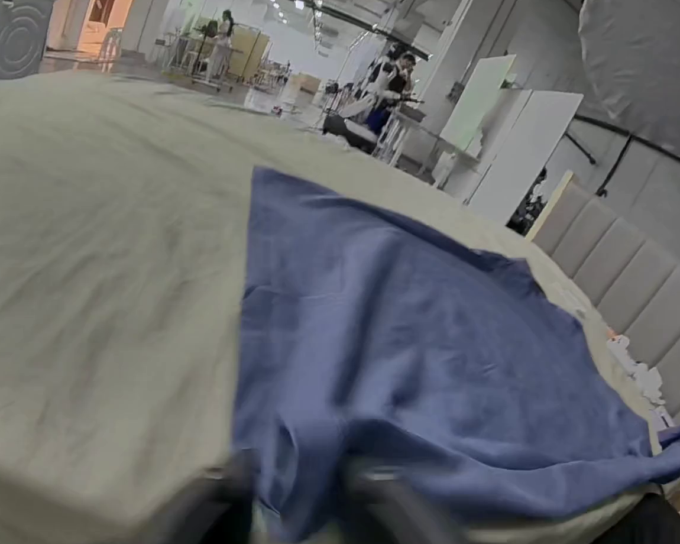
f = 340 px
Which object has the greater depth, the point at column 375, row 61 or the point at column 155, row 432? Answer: The point at column 375, row 61 is further.
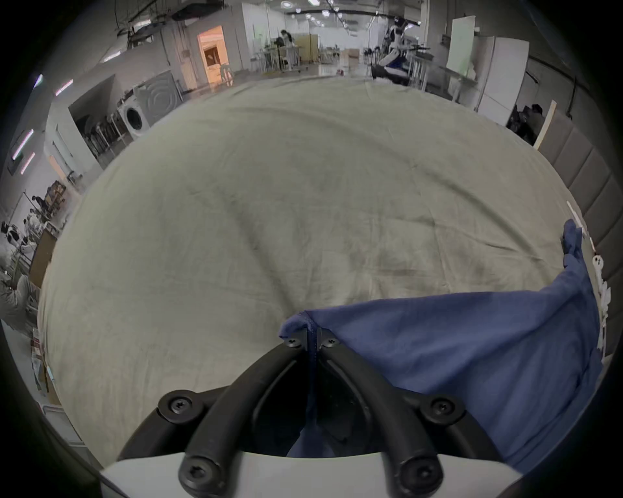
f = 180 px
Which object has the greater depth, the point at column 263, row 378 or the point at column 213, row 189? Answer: The point at column 213, row 189 is further.
